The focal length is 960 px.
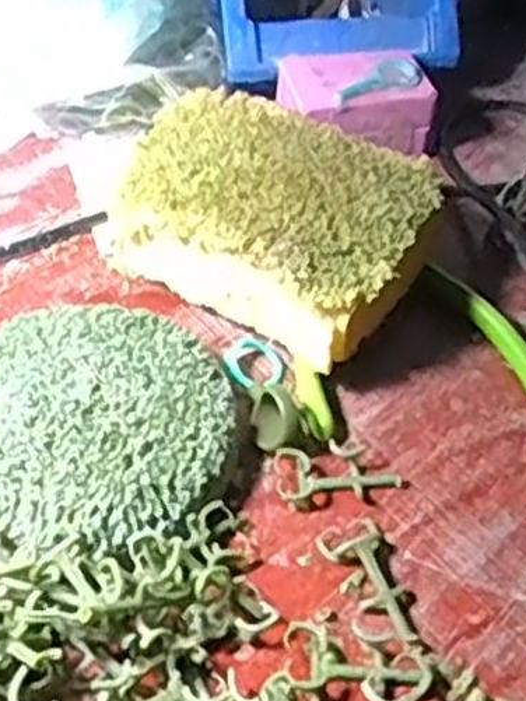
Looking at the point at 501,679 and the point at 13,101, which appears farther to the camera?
the point at 13,101

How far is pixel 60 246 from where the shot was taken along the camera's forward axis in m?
0.413

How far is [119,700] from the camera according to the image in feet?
0.917

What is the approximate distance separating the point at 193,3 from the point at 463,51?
0.484 ft

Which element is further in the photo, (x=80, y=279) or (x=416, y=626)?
(x=80, y=279)

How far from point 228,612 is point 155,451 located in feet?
0.184

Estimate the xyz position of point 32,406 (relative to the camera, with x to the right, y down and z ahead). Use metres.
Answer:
(-0.078, 0.019, 0.324)

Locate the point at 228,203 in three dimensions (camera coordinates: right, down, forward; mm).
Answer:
(-13, -57, 365)

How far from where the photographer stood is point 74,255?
1.349ft

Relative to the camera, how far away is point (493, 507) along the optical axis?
340 millimetres

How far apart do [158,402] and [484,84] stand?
29.7 centimetres

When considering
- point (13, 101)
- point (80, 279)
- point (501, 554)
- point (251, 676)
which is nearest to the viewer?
point (251, 676)

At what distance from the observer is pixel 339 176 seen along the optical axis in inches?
14.82

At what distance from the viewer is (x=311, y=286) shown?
34.8 centimetres

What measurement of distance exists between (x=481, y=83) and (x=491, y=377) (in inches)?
8.34

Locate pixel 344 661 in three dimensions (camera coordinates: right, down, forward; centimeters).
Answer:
(2.5, 9.3, 29.9)

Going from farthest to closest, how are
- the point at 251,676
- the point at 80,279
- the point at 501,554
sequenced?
the point at 80,279 → the point at 501,554 → the point at 251,676

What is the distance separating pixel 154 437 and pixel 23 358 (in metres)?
0.058

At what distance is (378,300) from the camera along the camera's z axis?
13.72 inches

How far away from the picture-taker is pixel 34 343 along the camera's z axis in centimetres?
34.5

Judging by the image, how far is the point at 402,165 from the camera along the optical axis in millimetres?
388

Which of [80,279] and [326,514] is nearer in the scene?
[326,514]

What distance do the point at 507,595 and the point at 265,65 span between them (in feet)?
0.894
